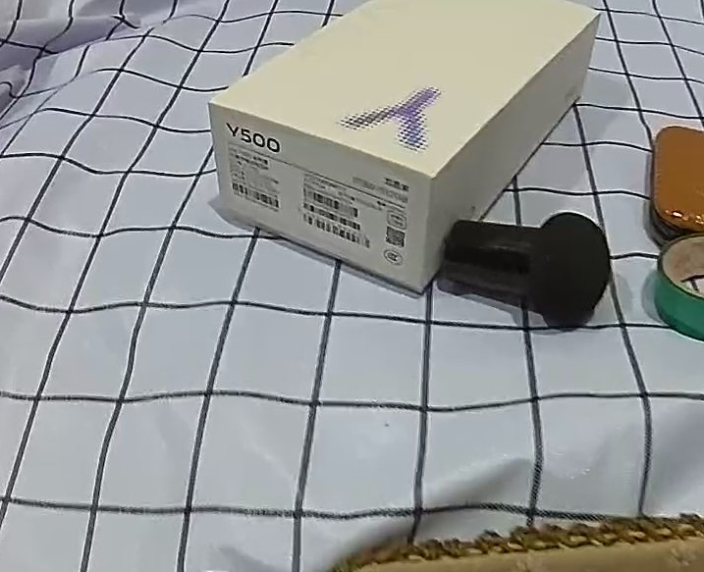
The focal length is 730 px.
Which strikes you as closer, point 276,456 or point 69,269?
point 276,456

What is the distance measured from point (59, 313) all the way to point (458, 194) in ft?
0.52

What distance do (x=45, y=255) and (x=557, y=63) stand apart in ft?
0.76

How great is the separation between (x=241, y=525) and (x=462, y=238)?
12.7 centimetres

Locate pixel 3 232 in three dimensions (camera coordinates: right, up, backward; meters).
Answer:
(-0.153, 0.029, -0.298)

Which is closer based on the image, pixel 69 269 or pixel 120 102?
pixel 69 269

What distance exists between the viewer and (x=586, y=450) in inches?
8.10

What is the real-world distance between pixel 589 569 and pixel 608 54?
0.32 meters

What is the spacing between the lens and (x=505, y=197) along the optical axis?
311 millimetres

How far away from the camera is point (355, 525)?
0.656 ft

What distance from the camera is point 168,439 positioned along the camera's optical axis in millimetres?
229

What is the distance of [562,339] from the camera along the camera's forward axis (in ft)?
0.82

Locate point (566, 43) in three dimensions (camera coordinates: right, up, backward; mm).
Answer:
(93, 112, -308)

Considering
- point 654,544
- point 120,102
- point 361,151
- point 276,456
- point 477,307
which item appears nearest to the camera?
point 654,544

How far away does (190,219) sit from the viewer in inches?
11.89

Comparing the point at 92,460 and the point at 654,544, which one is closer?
the point at 654,544

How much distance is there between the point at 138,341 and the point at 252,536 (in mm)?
91

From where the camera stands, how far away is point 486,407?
225 mm

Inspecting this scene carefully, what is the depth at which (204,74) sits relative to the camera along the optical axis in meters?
0.40

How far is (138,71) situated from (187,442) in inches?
9.60

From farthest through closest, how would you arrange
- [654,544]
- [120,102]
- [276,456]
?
[120,102] → [276,456] → [654,544]

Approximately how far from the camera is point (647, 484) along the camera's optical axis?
0.669ft

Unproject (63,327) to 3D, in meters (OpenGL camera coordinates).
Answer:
(-0.111, -0.013, -0.268)
